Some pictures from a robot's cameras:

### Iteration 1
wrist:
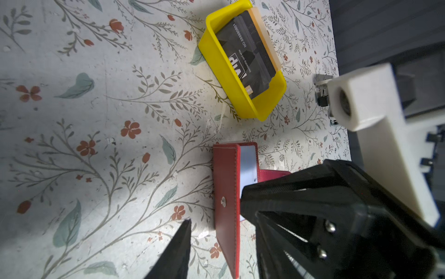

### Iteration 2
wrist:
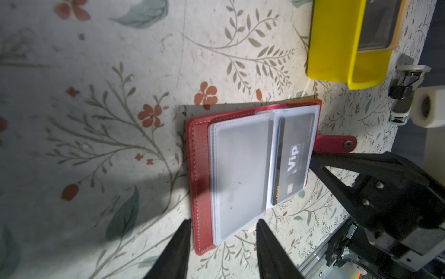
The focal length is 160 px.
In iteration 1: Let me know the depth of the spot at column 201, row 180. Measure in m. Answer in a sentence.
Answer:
I'd say 0.191m.
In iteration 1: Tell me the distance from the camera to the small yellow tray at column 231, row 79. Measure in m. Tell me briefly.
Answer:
About 0.191m.
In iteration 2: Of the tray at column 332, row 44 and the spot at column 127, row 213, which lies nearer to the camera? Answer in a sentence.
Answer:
It looks like the spot at column 127, row 213 is nearer.
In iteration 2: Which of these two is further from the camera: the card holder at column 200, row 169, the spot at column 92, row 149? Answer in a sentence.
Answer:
That's the card holder at column 200, row 169.
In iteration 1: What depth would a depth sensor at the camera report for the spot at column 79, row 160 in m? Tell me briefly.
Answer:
Approximately 0.127m.
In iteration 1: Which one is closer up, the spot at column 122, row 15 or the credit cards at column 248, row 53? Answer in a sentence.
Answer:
The spot at column 122, row 15 is closest.
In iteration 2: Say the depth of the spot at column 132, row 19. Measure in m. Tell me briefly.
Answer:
0.072m.
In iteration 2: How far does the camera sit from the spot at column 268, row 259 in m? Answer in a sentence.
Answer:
The camera is 0.071m from the spot at column 268, row 259.
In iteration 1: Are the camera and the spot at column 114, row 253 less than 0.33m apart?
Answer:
Yes
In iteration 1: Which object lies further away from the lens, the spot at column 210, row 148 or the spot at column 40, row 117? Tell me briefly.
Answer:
Probably the spot at column 210, row 148.
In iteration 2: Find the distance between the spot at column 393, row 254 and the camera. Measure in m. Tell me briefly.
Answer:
Somewhere near 0.130m.
